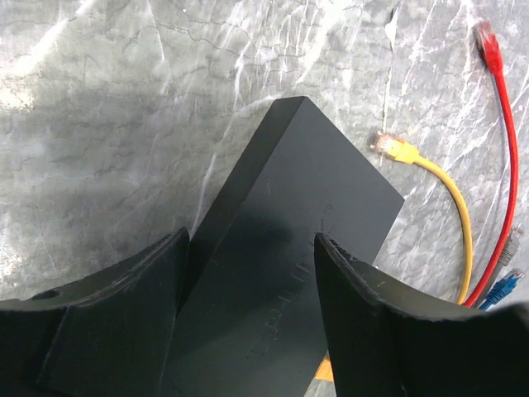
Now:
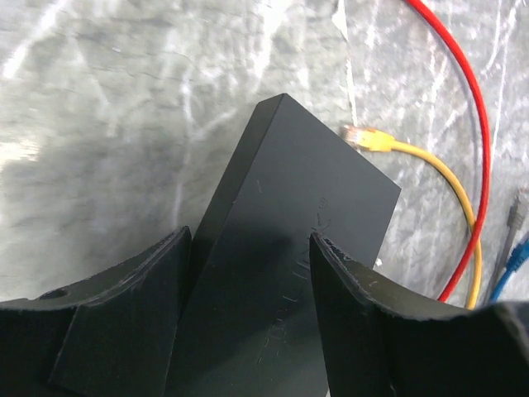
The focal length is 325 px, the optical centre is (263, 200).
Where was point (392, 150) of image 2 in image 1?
[413, 163]
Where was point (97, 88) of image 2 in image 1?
[158, 43]
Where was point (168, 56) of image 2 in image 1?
[229, 28]
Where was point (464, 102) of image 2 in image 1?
[484, 134]
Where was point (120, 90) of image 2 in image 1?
[179, 51]
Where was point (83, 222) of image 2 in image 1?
[119, 171]
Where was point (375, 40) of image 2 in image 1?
[418, 56]
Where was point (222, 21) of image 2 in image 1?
[286, 5]
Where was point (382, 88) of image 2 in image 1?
[414, 105]
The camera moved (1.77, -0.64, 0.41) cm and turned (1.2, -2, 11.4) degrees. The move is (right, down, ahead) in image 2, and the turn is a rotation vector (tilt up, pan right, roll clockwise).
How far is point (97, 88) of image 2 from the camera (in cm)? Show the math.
In image 1: (158, 43)
Lens distortion: small
Without the rotation = (158, 43) rotated by (-1.2, 2, -11.4) degrees = (144, 75)
Disparity in x = 144 - 97 = 47 px
Pixels from centre = 144 - 263 = -119 px
Depth = (focal length * move right - pixels from centre * move ahead) / disparity = (325 * 1.77 - (-119) * 0.41) / 47 = (575.25 - (-48.79)) / 47 = 624.04 / 47 = 13.3 cm
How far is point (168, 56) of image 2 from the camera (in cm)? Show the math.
In image 1: (229, 28)
Lens distortion: small
Without the rotation = (229, 28) rotated by (-1.2, 2, -11.4) degrees = (209, 46)
Disparity in x = 209 - 168 = 41 px
Pixels from centre = 209 - 263 = -54 px
Depth = (focal length * move right - pixels from centre * move ahead) / disparity = (325 * 1.77 - (-54) * 0.41) / 41 = (575.25 - (-22.14)) / 41 = 597.39 / 41 = 14.6 cm
